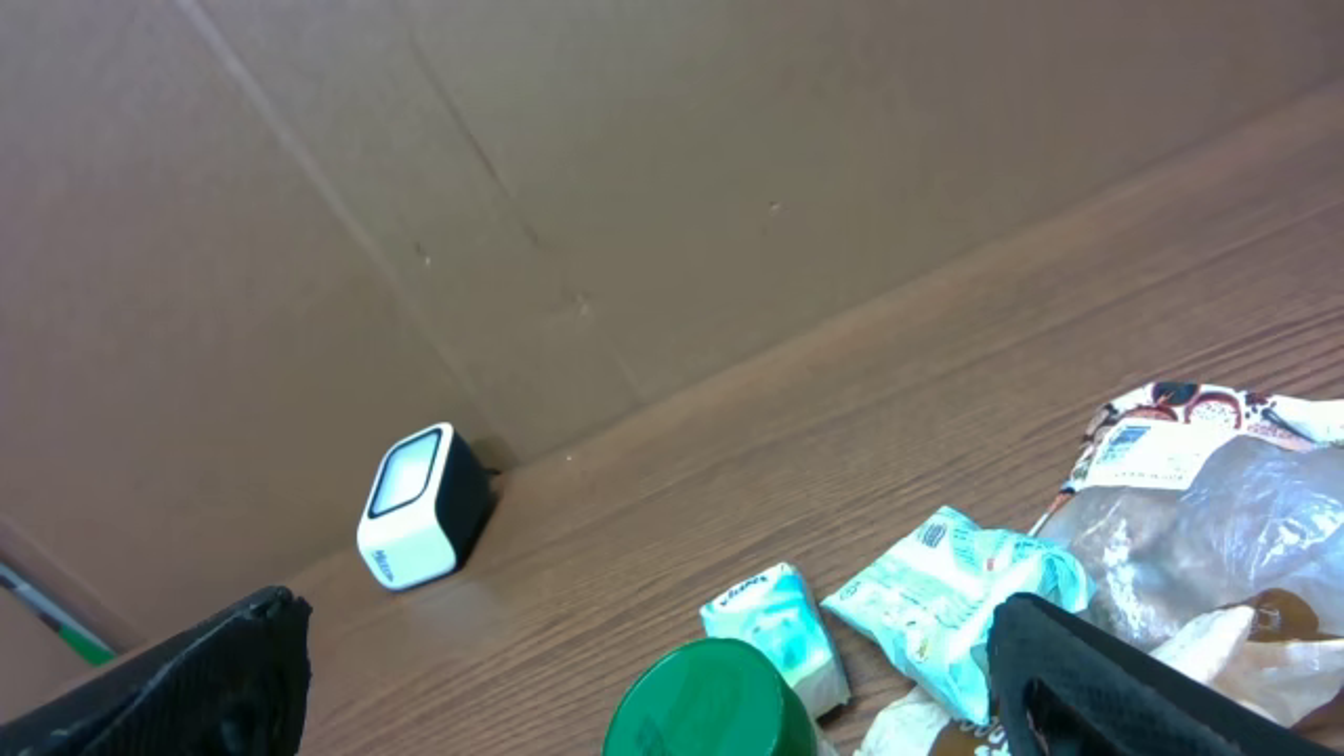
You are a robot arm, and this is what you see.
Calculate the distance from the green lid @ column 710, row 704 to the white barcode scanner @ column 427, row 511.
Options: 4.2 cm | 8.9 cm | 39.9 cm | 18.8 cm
39.9 cm
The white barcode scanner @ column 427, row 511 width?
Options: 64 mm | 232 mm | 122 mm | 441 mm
122 mm
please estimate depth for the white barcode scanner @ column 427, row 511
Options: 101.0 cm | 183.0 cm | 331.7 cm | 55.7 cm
55.7 cm
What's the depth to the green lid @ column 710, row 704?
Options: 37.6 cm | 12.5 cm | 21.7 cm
21.7 cm
